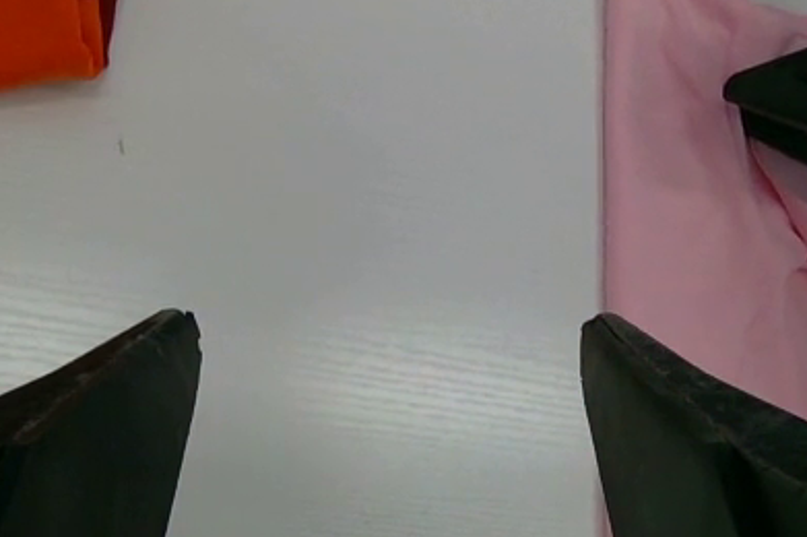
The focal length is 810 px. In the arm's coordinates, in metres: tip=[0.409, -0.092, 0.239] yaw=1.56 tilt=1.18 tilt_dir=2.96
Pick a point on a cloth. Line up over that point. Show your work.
Cloth: pixel (777, 275)
Going straight down, the gripper lands at: (220, 398)
Gap right in the image ~ 0.312 m
Gap up in the image ~ 0.073 m
Image right, in the arm's axes = (cos(yaw), sin(yaw)) = (cos(1.56), sin(1.56)) = (0.011, 1.000)
Image up, in the arm's axes = (-sin(yaw), cos(yaw)) = (-1.000, 0.011)
Move = gap right * image right + gap up * image up = 0.312 * (0.011, 1.000) + 0.073 * (-1.000, 0.011) = (-0.070, 0.313) m
New position = tip + move = (0.409, -0.092) + (-0.070, 0.313) = (0.339, 0.221) m
Length of the move = sqrt((-0.070)**2 + 0.313**2) = 0.321 m
Lined up to begin with (within 0.02 m)? 0.321 >= 0.02, so no
